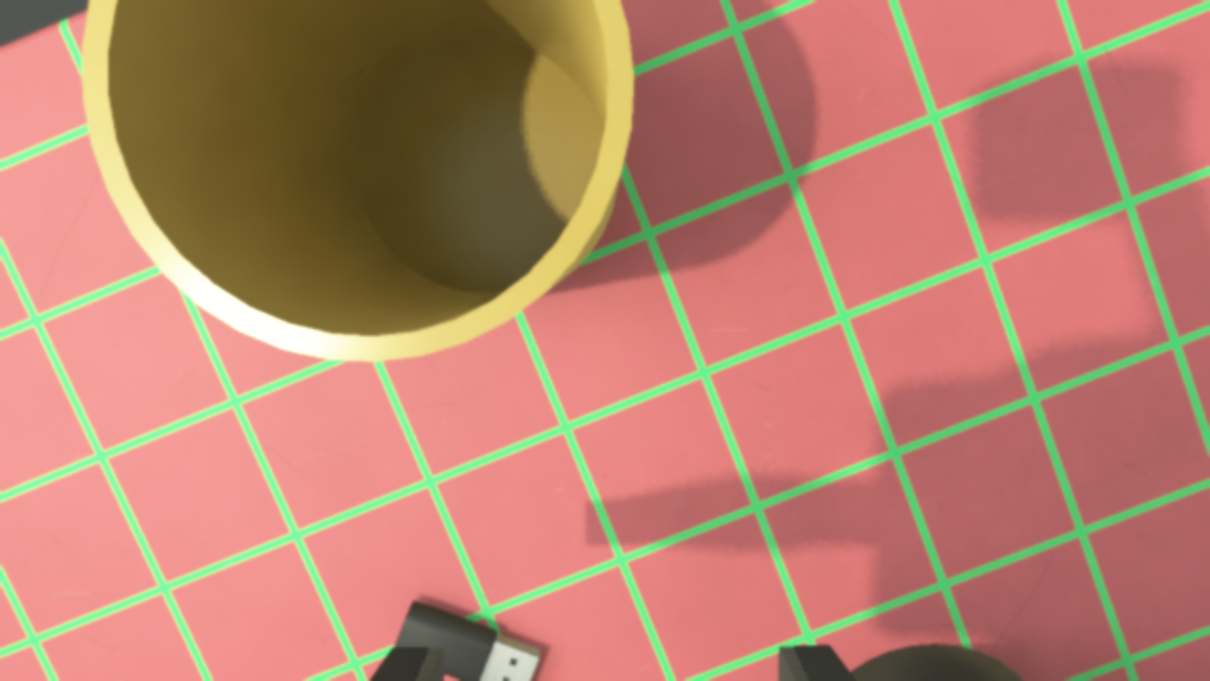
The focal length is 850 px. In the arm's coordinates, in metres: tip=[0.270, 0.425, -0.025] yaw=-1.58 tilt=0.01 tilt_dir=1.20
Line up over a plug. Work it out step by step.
Plug: pixel (467, 646)
Going straight down, the gripper lands at: (609, 528)
Offset right in the picture ≈ -0.035 m
Offset up in the picture ≈ -0.026 m
Picture right, in the arm's axes = (cos(yaw), sin(yaw)) = (cos(-1.58), sin(-1.58)) = (-0.009, -1.000)
Picture up, in the arm's axes = (-sin(yaw), cos(yaw)) = (1.000, -0.009)
Move = offset right × picture right + offset up × picture up = -0.035 × (-0.009, -1.000) + (-0.026) × (1.000, -0.009) = (-0.026, 0.035) m
New position = tip + move = (0.270, 0.425) + (-0.026, 0.035) = (0.244, 0.460) m
Length of the move = √((-0.026)² + 0.035²) = 0.044 m
Lined up to begin with (within 0.02 m)? 0.044 ≥ 0.02, so no
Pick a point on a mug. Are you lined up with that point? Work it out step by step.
Mug: pixel (362, 157)
Going straight down, the gripper lands at: (609, 528)
Offset right in the picture ≈ -0.059 m
Offset up in the picture ≈ 0.091 m
Picture right, in the arm's axes = (cos(yaw), sin(yaw)) = (cos(-1.58), sin(-1.58)) = (-0.009, -1.000)
Picture up, in the arm's axes = (-sin(yaw), cos(yaw)) = (1.000, -0.009)
Move = offset right × picture right + offset up × picture up = -0.059 × (-0.009, -1.000) + 0.091 × (1.000, -0.009) = (0.092, 0.058) m
New position = tip + move = (0.270, 0.425) + (0.092, 0.058) = (0.362, 0.483) m
Length of the move = √(0.092² + 0.058²) = 0.109 m
Lined up (within 0.02 m)? 0.109 ≥ 0.02, so no
